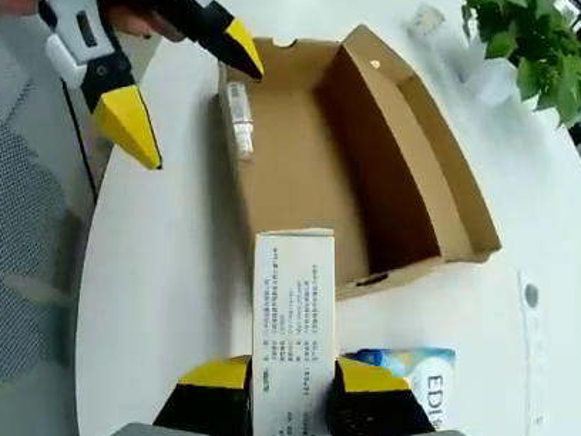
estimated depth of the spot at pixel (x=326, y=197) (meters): 0.34
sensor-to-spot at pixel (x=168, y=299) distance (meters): 0.26
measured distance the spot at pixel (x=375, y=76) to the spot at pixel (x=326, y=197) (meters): 0.19
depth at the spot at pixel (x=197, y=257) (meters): 0.28
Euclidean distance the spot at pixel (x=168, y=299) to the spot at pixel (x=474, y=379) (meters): 0.36
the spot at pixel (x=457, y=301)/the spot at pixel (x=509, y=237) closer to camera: spot at pixel (x=457, y=301)
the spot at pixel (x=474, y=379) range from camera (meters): 0.28
